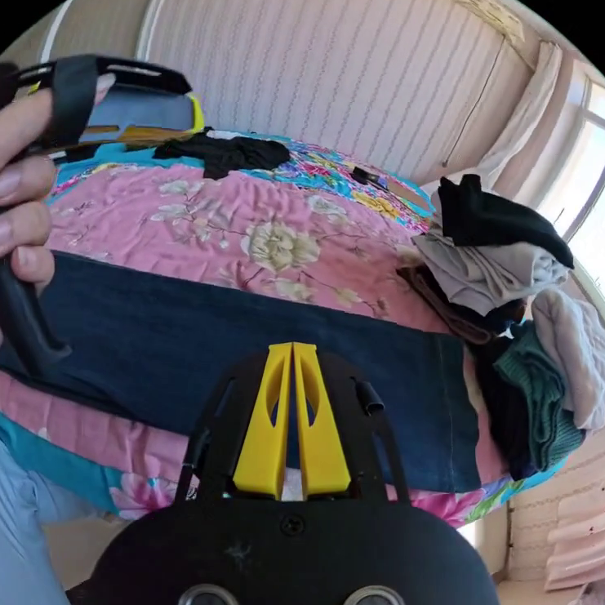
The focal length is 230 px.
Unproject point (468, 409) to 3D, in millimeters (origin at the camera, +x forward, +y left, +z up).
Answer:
(290, -277, -161)

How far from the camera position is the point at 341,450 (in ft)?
0.197

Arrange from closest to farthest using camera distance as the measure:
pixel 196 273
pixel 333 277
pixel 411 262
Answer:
pixel 196 273 → pixel 333 277 → pixel 411 262

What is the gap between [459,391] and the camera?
0.312 metres

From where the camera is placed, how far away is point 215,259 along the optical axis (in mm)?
408

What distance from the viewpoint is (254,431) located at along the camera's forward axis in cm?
6.6

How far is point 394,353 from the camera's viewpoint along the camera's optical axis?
32.6cm

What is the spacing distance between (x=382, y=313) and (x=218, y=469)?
15.82 inches

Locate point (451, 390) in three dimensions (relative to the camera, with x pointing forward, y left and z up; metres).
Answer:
(0.311, -0.249, -0.134)

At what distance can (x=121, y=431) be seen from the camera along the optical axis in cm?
17.4

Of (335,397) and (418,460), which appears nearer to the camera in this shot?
(335,397)

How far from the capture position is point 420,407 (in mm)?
279

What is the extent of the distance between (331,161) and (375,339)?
4.335 ft

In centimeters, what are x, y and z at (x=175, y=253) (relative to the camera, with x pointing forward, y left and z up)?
(39.3, 23.7, 10.0)

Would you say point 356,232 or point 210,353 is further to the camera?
point 356,232

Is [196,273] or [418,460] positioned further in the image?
[196,273]

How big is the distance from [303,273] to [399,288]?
0.754ft

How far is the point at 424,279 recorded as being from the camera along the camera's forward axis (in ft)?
1.702

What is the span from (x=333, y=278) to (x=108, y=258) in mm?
430

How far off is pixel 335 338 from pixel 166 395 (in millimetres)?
229

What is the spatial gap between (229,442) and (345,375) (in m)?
0.053

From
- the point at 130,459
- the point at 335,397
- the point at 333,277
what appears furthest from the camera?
the point at 333,277

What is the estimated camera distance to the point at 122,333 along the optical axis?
240 mm
